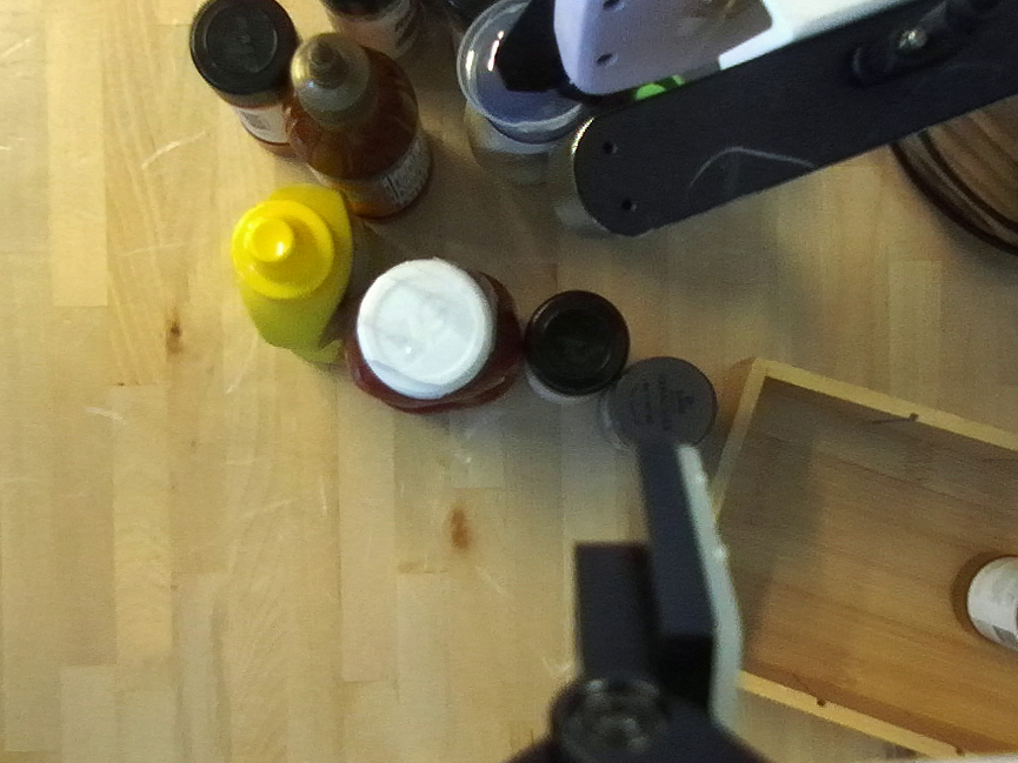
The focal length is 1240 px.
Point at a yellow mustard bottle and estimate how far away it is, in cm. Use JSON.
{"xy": [295, 229], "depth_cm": 48.0}
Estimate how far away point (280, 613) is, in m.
0.625
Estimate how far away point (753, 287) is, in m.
0.628
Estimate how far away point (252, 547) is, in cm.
62.4
